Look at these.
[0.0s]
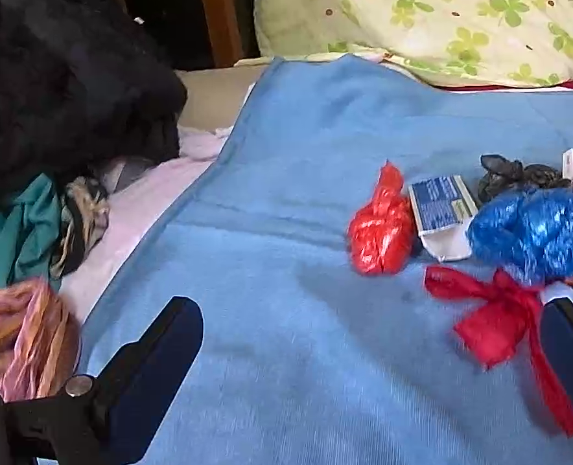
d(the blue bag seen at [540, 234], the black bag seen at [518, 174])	4.5 inches
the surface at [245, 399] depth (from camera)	10.7 inches
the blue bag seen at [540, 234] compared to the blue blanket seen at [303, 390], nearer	the blue bag
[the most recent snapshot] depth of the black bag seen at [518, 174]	12.3 inches
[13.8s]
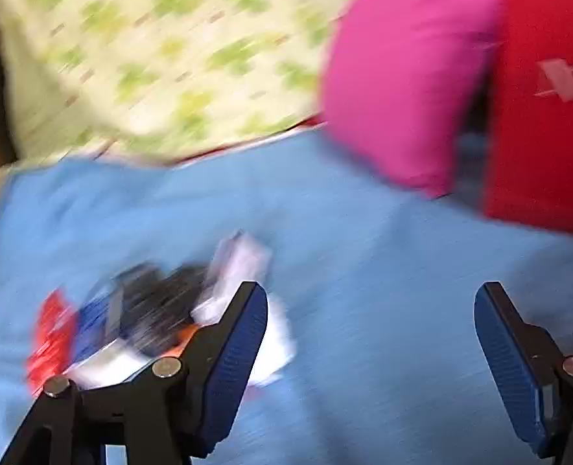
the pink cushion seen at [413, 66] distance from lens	17.1 inches
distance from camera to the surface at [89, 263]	20.0 inches
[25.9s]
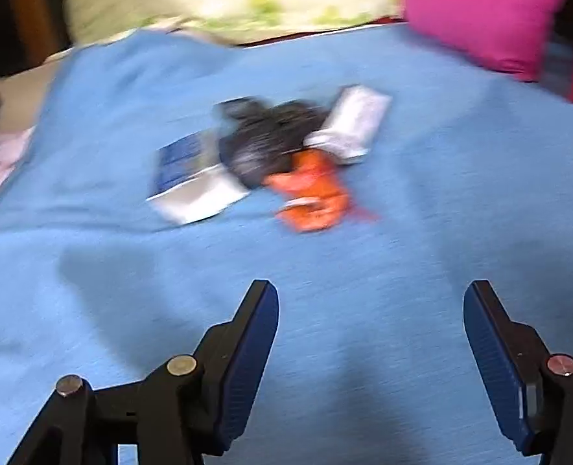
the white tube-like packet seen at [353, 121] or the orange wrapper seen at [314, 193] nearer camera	the orange wrapper
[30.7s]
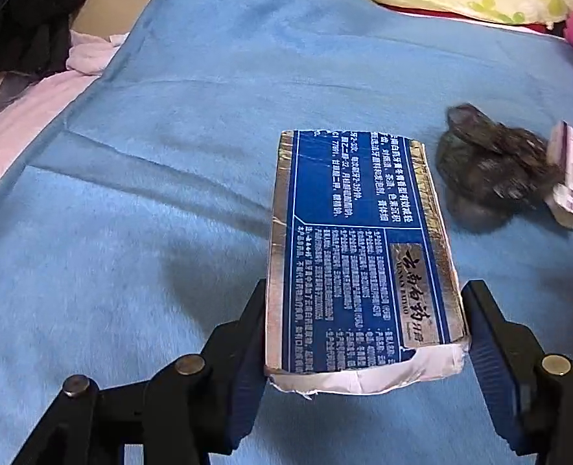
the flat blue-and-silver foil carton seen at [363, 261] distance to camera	4.4 inches
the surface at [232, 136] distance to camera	13.1 inches
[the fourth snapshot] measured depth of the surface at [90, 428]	2.6 inches
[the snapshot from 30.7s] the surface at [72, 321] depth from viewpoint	8.6 inches
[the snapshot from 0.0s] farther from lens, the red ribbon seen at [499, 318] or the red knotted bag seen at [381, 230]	the red knotted bag
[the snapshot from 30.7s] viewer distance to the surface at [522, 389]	2.6 inches
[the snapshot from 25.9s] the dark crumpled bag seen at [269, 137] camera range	12.0 inches
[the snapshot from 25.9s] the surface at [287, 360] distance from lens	8.7 inches
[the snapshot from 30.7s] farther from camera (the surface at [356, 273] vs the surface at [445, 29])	the surface at [445, 29]
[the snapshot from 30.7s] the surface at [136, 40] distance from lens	18.2 inches
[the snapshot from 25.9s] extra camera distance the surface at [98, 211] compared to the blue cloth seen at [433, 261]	5.0 inches
